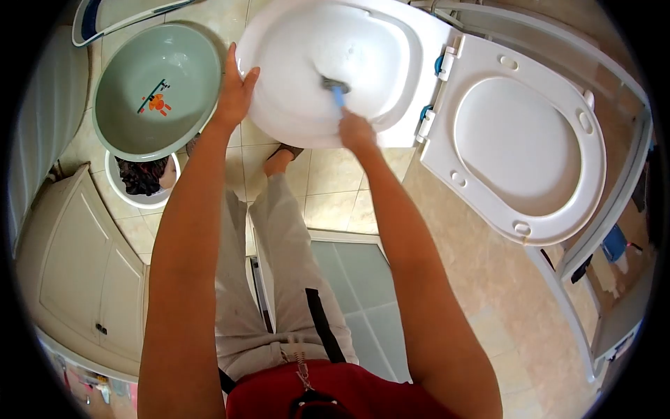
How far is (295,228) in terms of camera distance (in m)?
0.635

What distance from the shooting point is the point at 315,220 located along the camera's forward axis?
123.0 centimetres

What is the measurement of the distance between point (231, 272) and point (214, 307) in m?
0.305

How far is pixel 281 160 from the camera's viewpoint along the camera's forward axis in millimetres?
836

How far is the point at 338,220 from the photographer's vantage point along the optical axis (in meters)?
1.317

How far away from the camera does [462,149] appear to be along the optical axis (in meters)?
0.432

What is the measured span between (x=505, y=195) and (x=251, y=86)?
58.6cm

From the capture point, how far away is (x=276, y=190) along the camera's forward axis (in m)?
0.753

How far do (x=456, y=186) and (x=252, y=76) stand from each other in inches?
18.94

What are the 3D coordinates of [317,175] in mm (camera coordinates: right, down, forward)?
(-87, -109, 1031)

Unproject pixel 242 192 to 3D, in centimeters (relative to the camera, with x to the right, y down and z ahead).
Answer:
(-42.4, -2.7, 91.6)

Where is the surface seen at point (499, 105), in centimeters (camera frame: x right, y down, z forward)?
(40.4, -22.9, 37.4)

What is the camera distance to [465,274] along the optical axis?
2.926ft

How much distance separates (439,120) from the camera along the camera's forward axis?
0.447m

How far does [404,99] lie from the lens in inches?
20.63

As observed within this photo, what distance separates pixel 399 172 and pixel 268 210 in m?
0.837
